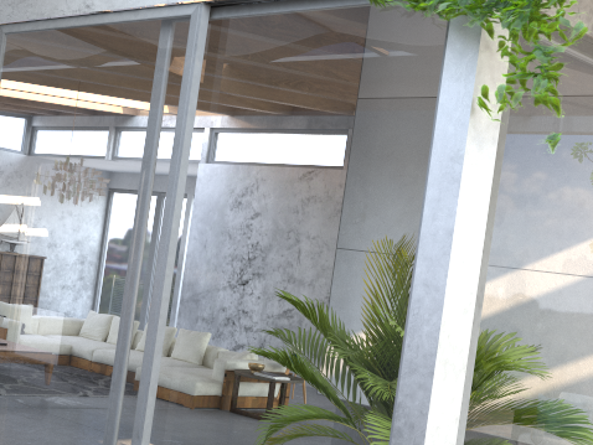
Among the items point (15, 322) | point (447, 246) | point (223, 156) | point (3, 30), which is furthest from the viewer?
point (3, 30)

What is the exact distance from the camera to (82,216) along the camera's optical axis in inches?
225

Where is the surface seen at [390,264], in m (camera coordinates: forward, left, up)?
(4.42, -0.37, -0.17)

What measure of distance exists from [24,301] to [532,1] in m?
3.36

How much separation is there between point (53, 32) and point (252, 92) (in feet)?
5.24

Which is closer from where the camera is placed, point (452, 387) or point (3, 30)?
point (452, 387)

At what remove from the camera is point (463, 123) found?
4.16 m

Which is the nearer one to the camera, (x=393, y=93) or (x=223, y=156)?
(x=393, y=93)

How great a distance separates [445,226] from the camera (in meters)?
4.15

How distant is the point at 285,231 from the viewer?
190 inches

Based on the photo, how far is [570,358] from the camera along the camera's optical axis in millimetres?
4938

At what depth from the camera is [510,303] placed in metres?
4.55

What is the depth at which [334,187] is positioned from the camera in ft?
15.3

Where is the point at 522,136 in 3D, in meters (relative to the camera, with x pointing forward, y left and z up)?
(4.52, -0.91, 0.34)

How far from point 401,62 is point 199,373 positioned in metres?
1.71

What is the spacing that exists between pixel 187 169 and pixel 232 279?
0.65m

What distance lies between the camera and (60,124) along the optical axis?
19.5 ft

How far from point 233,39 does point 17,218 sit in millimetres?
1769

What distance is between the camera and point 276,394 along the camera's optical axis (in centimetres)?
475

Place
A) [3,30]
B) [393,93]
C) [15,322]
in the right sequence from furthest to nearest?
[3,30]
[15,322]
[393,93]

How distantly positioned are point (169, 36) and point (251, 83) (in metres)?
0.59

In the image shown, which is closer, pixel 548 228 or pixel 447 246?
pixel 447 246

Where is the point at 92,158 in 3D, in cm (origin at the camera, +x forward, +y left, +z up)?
(571, 107, 34)
